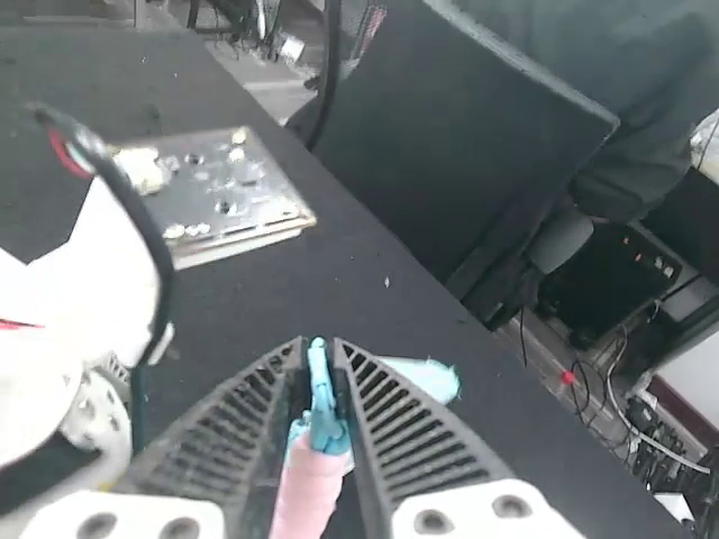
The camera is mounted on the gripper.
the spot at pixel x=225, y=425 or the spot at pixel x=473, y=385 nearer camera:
The spot at pixel x=225, y=425
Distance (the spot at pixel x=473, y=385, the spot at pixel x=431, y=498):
37.8 cm
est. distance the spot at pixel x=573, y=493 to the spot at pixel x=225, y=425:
39.3 cm
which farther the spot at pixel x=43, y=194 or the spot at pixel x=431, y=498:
The spot at pixel x=43, y=194
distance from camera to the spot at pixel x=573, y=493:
40.1 cm
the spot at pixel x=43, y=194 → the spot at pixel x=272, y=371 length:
38.4 cm
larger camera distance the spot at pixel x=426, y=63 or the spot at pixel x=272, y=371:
The spot at pixel x=426, y=63
